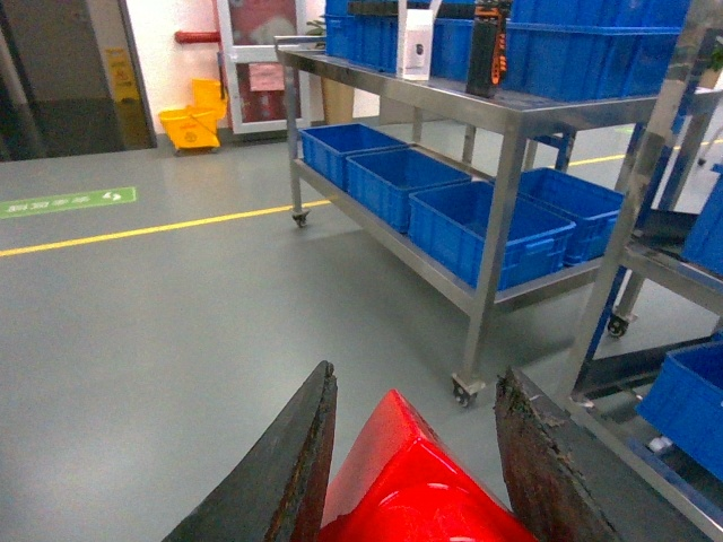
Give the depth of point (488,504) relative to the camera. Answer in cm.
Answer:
7.8
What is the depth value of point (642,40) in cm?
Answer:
108.1
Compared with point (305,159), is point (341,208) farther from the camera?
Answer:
No
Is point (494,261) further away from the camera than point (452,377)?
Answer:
No
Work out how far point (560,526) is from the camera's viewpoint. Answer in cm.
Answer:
7.1
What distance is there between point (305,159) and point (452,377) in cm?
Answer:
134.6
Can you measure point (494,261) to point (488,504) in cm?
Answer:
110.7
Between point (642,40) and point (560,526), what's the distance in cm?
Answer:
134.1
